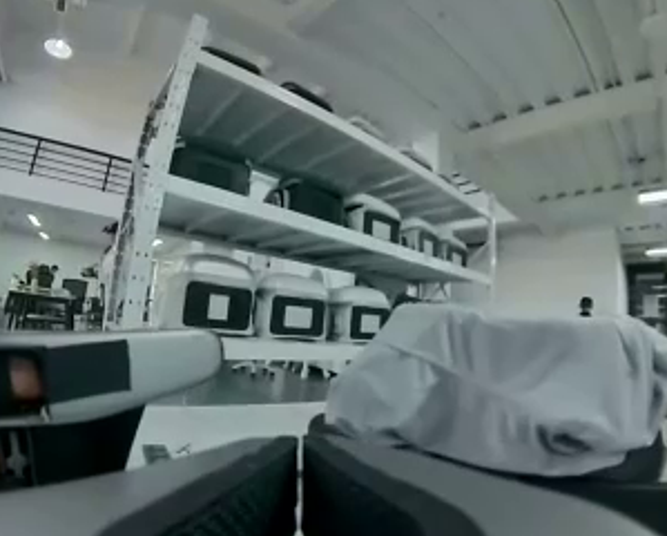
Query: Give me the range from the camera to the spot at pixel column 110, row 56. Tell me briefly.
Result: About 4.50 m from the camera.
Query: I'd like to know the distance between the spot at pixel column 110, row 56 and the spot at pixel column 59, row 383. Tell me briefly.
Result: Roughly 6.83 m in a straight line.
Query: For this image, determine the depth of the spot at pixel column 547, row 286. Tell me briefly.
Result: That's 4.48 m.
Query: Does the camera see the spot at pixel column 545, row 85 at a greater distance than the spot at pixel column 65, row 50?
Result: no
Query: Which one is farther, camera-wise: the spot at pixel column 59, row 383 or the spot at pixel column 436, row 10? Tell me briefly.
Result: The spot at pixel column 436, row 10 is further.
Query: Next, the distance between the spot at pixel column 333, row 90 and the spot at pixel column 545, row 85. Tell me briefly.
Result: The distance is about 1.58 m.
